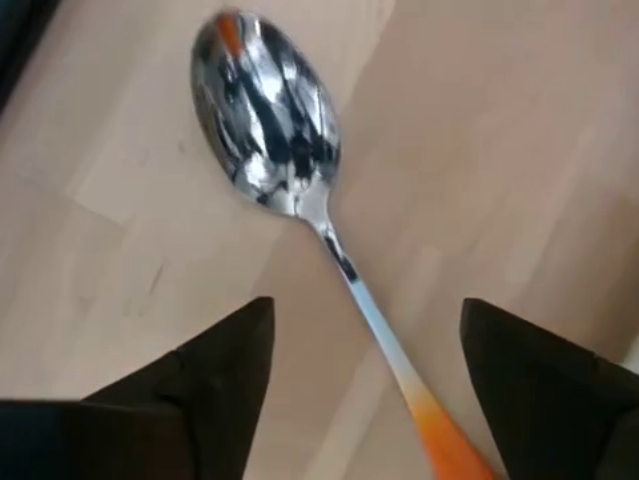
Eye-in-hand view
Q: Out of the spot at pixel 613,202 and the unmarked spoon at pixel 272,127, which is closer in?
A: The unmarked spoon at pixel 272,127
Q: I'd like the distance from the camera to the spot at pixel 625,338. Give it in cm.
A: 16.6 centimetres
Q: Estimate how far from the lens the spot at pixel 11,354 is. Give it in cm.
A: 13.7 centimetres
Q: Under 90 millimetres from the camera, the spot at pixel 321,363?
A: No
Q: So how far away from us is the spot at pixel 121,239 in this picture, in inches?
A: 5.6 inches
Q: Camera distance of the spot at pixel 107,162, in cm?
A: 14.0 centimetres
